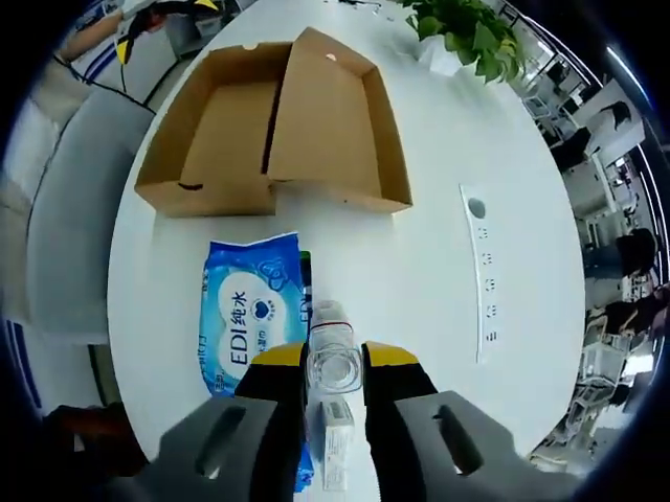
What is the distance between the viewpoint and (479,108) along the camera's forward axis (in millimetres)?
409

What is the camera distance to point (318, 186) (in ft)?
0.636

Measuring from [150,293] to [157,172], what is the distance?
6.13 inches

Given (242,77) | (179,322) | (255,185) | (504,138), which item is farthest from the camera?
(504,138)

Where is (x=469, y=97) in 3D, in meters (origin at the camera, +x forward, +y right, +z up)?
(0.413, 0.365, 0.407)

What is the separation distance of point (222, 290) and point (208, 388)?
110mm

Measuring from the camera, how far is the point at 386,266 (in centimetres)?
26.5

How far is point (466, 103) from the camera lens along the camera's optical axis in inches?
15.73

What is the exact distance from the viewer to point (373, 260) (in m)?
0.264

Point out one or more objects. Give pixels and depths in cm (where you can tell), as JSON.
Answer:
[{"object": "flush socket strip", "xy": [484, 274], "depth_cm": 28.4}, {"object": "grey chair", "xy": [65, 208]}, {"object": "desk", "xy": [440, 126], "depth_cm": 34.8}, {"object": "clear bottle", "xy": [334, 348]}, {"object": "open shoe box", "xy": [274, 126]}, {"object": "blue wipes pack", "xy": [249, 312], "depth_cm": 19.6}]

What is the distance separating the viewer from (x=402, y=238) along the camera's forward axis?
0.907 feet

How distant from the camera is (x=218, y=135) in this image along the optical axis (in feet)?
0.899

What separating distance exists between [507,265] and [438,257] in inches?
6.29

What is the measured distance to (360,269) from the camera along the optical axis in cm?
25.9

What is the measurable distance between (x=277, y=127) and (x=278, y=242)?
0.117 m

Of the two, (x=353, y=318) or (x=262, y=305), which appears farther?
(x=353, y=318)

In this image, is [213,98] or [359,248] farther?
[213,98]

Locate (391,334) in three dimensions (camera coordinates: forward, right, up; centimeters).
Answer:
(24.5, 6.7, -10.5)
